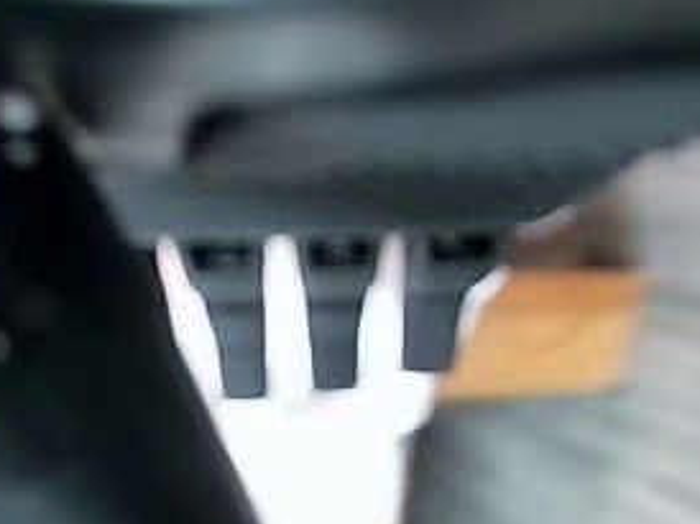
State how much farther from the camera pixel (297, 318) is than pixel (471, 134). Reply in plain English.
The difference in camera distance, pixel (297, 318) minus pixel (471, 134), is 135 mm.

Find the depth of pixel (417, 14). Reply in plain English.
The picture puts pixel (417, 14) at a depth of 52 mm.

what is distance of pixel (231, 236) to the camera
Reply in plain English.
In this image, the depth of pixel (231, 236) is roughly 104 mm.

camera to pixel (98, 111) distance pls
Reply in plain English.
Pixel (98, 111) appears at a camera distance of 61 mm.

Estimate the depth separation of pixel (172, 187) relative to pixel (60, 123). Reply in plain English.
The distance from the camera to pixel (172, 187) minus the distance to pixel (60, 123) comes out to 21 mm.

